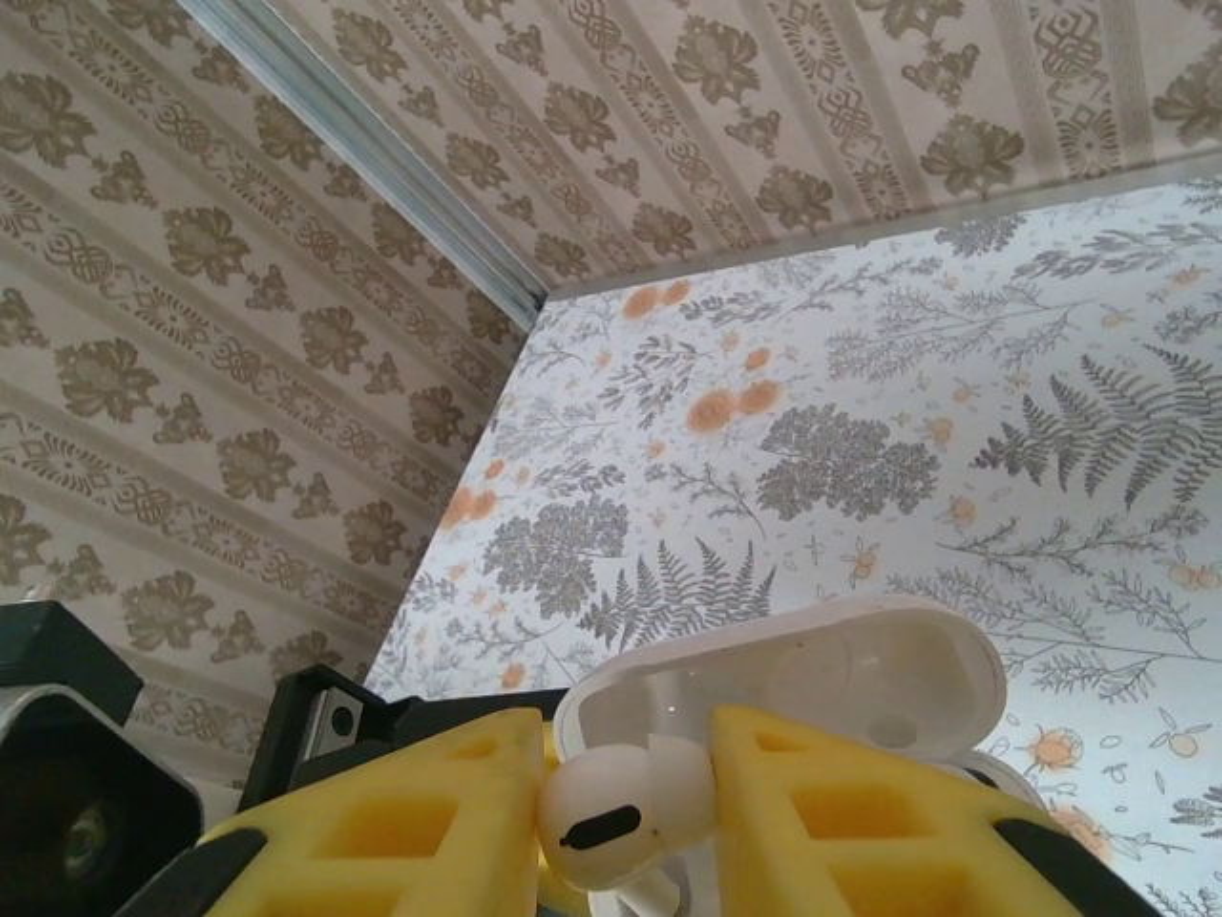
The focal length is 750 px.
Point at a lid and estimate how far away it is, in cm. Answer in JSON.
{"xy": [892, 673], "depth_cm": 9.4}
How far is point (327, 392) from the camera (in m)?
0.719
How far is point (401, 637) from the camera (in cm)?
66.8
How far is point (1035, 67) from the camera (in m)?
0.462
